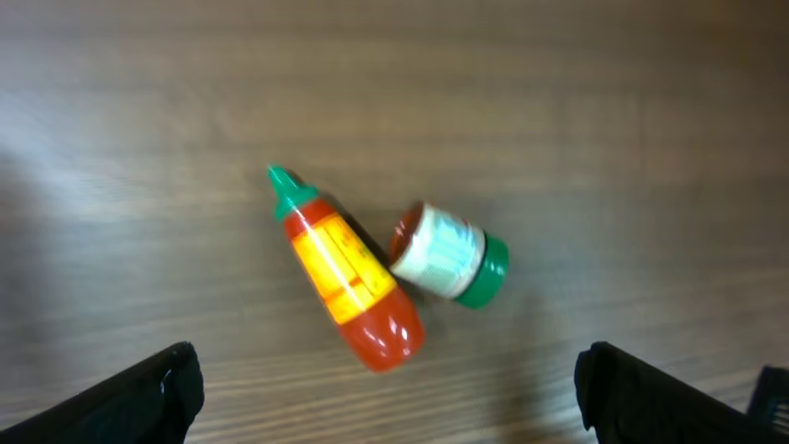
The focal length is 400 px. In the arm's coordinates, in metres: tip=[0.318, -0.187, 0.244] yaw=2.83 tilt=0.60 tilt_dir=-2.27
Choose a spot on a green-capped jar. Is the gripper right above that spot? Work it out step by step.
Green-capped jar: at (451, 255)
Going straight down, the gripper lands at: (321, 292)
Error right in the image ≈ 0.096 m
Error up in the image ≈ 0.028 m
Image right, in the arm's axes = (cos(yaw), sin(yaw)) = (cos(2.83), sin(2.83)) = (-0.952, 0.307)
Image up, in the arm's axes = (-sin(yaw), cos(yaw)) = (-0.307, -0.952)
Move = error right · image right + error up · image up = 0.096 · (-0.952, 0.307) + 0.028 · (-0.307, -0.952) = (-0.100, 0.003) m
New position = tip + move = (0.318, -0.187) + (-0.100, 0.003) = (0.218, -0.184) m
Length of the move = √((-0.100)² + 0.003²) = 0.100 m
Lined up (within 0.02 m)? 0.100 ≥ 0.02, so no
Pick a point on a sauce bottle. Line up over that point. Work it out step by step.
Sauce bottle: at (344, 271)
Going straight down, the gripper lands at: (321, 292)
Error right in the image ≈ 0.016 m
Error up in the image ≈ 0.015 m
Image right, in the arm's axes = (cos(yaw), sin(yaw)) = (cos(2.83), sin(2.83)) = (-0.952, 0.307)
Image up, in the arm's axes = (-sin(yaw), cos(yaw)) = (-0.307, -0.952)
Move = error right · image right + error up · image up = 0.016 · (-0.952, 0.307) + 0.015 · (-0.307, -0.952) = (-0.020, -0.009) m
New position = tip + move = (0.318, -0.187) + (-0.020, -0.009) = (0.298, -0.196) m
Length of the move = √((-0.020)² + (-0.009)²) = 0.022 m
Lined up to begin with (within 0.02 m)? 0.022 ≥ 0.02, so no
